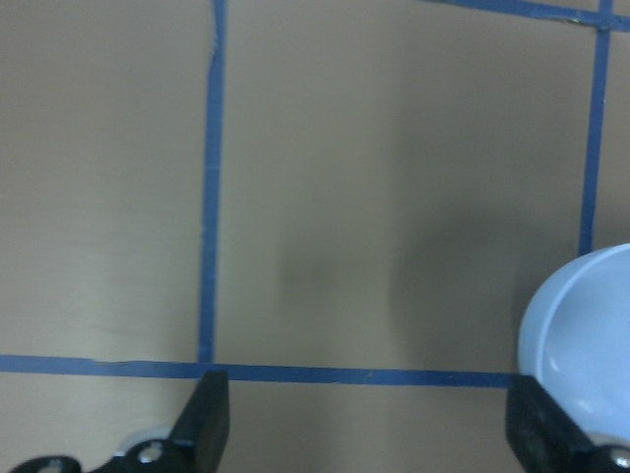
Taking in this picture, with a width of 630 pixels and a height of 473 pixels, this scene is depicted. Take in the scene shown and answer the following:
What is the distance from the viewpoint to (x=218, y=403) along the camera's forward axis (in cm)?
13.4

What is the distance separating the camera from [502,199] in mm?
303

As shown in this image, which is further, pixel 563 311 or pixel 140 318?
pixel 563 311

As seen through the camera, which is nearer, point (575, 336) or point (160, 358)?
point (160, 358)

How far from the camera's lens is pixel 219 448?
13.6 cm

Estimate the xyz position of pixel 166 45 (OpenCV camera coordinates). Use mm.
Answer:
(-92, -118, 279)

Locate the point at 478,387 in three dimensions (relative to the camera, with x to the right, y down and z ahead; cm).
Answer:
(10.9, 10.1, 30.8)

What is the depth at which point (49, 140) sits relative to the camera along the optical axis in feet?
0.907

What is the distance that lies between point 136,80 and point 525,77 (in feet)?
0.816

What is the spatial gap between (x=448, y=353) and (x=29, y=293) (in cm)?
26.9

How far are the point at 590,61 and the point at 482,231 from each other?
0.441 feet

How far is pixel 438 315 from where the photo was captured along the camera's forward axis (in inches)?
11.94

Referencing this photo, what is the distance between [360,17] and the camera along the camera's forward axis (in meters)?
0.289

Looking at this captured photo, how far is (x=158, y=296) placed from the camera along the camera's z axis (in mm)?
287

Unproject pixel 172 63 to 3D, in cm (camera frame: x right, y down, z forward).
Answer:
(-8.9, -10.7, 28.0)

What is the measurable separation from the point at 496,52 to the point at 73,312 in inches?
12.47

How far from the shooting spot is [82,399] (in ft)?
0.936

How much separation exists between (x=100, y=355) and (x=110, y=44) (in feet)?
0.626

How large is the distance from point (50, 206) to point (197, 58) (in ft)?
0.418

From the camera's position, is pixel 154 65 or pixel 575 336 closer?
pixel 154 65

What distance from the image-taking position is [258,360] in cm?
29.4
